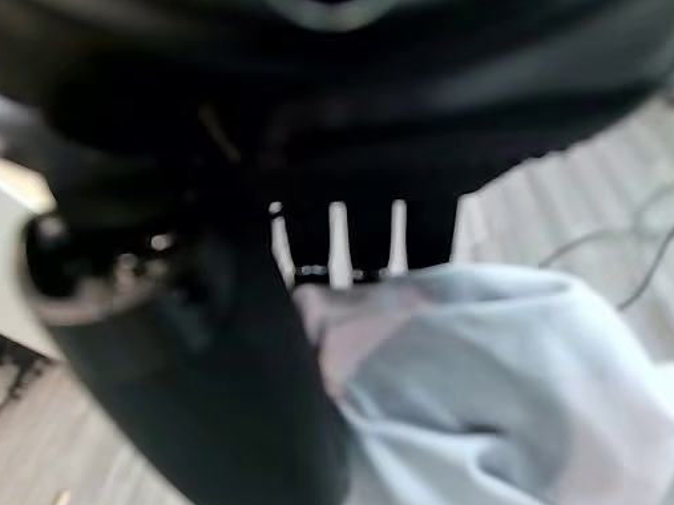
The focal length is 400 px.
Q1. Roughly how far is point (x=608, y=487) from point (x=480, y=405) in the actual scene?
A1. 3.9 centimeters.

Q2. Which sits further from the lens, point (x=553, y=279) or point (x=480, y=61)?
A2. Point (x=553, y=279).

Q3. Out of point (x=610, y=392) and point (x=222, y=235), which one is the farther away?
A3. Point (x=610, y=392).

